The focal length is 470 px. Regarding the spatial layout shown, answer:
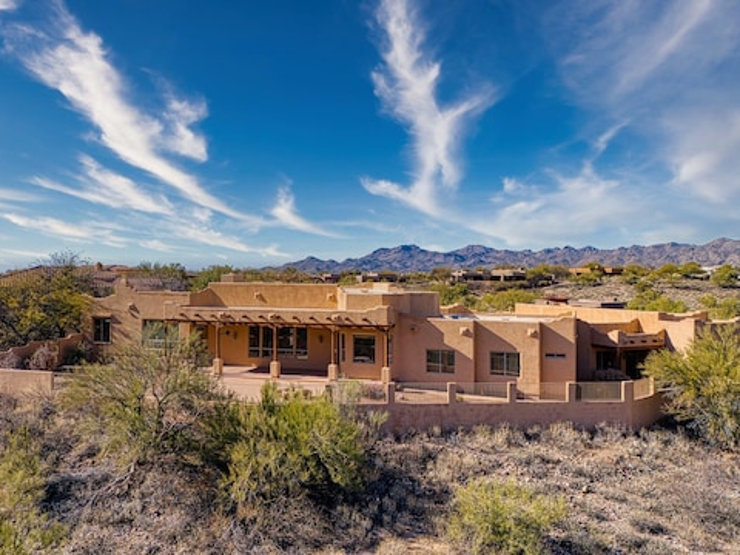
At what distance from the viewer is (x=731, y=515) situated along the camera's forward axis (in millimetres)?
15209

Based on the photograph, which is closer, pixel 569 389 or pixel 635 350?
pixel 569 389

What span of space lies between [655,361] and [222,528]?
18.6 m

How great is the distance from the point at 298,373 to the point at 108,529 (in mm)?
11346

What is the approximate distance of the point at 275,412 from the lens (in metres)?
15.1

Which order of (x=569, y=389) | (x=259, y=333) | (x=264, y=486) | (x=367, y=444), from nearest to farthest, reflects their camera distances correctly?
(x=264, y=486) < (x=367, y=444) < (x=569, y=389) < (x=259, y=333)

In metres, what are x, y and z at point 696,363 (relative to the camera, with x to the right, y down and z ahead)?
(13.06, 3.47, 20.07)

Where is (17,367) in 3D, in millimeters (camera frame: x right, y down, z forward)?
(-16541, 4249, 20884)

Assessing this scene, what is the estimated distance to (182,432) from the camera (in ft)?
48.4

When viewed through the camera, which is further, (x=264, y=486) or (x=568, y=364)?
(x=568, y=364)

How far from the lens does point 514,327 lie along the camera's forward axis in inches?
849

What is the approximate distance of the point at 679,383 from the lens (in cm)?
2037

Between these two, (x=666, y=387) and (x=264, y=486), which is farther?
(x=666, y=387)

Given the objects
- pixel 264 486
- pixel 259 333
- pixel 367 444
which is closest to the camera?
pixel 264 486

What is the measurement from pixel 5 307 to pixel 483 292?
64.5m

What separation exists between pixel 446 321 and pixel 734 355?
1138 centimetres

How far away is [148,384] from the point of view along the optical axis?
14681mm

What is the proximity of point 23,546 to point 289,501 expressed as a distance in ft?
22.0

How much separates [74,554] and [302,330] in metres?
13.9

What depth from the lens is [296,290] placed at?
2568 centimetres

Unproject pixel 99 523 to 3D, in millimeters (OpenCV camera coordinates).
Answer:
(-7770, 7060, 12938)

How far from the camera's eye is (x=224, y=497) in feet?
44.6

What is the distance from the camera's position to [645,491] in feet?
53.0
